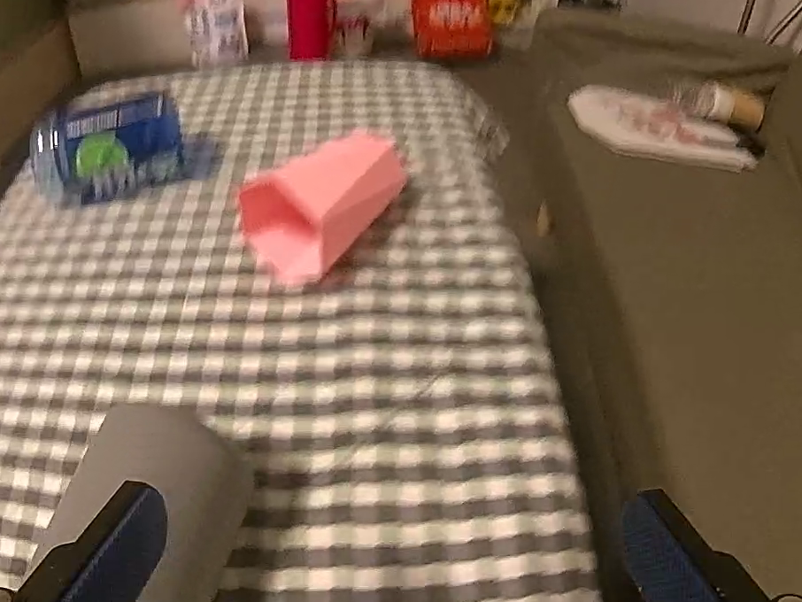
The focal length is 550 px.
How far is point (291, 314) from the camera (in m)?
0.300
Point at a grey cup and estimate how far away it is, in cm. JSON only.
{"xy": [197, 501], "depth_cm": 17.7}
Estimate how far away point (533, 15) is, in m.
1.738
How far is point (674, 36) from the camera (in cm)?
83.5
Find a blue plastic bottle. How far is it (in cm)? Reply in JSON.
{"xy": [109, 147], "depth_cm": 32.4}
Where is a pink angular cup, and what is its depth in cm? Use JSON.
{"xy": [321, 209], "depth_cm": 27.4}
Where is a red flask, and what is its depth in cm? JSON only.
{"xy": [308, 15], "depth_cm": 131.3}
